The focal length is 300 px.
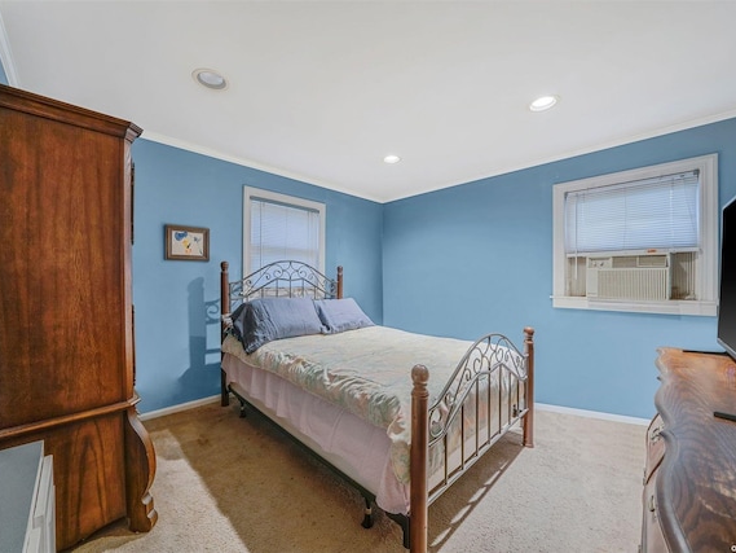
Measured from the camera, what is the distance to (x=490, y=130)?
2510mm

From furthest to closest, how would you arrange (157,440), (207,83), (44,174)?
(157,440)
(207,83)
(44,174)

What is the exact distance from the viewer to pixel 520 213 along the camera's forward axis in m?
3.24

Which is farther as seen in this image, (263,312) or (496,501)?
(263,312)

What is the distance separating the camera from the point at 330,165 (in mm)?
3320

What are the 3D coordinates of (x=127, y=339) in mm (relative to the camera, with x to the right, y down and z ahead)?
(-1179, 310, 1454)

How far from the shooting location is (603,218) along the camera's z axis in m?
2.78

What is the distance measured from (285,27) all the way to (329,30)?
0.71 feet

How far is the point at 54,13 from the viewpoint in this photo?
138cm

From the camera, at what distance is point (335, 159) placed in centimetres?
317

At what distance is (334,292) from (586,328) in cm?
273

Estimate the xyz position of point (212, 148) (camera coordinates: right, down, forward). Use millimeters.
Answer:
(-1516, -1250, 2910)

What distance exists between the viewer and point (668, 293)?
2470 mm

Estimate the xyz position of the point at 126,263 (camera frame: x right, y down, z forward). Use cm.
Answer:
(-118, -6, 144)

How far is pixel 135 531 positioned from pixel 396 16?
110 inches

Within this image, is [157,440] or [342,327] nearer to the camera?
[157,440]

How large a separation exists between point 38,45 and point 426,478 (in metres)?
2.91

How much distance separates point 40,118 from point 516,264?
364 centimetres

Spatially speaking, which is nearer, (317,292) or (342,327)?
(342,327)

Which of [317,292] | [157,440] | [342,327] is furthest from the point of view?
[317,292]

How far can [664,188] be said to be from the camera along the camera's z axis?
250cm

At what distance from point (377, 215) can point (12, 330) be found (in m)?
3.96

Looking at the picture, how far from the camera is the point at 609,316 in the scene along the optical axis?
272 centimetres
